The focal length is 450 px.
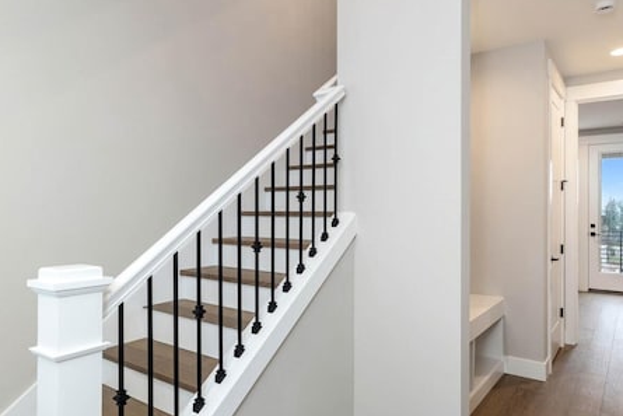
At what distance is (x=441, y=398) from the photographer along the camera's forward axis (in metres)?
2.15

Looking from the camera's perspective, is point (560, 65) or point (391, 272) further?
point (560, 65)

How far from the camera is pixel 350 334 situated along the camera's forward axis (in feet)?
8.07

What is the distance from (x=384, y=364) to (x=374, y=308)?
30 centimetres

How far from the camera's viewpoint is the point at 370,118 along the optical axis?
2423mm

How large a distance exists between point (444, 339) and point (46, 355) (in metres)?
1.62

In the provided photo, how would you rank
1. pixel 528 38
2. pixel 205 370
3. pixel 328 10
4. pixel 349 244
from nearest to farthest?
pixel 205 370 → pixel 349 244 → pixel 528 38 → pixel 328 10

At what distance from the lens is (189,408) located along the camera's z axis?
1757mm

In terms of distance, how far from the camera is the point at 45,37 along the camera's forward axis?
229cm

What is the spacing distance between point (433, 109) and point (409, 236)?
2.11ft

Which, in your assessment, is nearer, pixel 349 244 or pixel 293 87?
pixel 349 244

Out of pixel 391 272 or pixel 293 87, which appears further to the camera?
pixel 293 87

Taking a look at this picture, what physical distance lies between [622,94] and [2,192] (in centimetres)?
458

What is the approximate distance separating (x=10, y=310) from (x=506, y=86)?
140 inches

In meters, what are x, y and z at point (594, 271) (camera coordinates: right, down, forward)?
(4.63, 1.03, 6.95)

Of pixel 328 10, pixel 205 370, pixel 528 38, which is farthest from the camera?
pixel 328 10

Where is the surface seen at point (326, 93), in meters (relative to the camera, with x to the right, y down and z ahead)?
(0.10, -0.67, 2.64)

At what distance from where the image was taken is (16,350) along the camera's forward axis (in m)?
2.26

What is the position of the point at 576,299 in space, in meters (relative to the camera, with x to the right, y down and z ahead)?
(2.68, 0.92, 4.31)

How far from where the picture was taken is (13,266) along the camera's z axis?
2230 mm

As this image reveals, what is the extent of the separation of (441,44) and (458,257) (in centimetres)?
104

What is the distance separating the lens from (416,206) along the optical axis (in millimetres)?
2237

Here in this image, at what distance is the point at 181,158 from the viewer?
2.92 metres
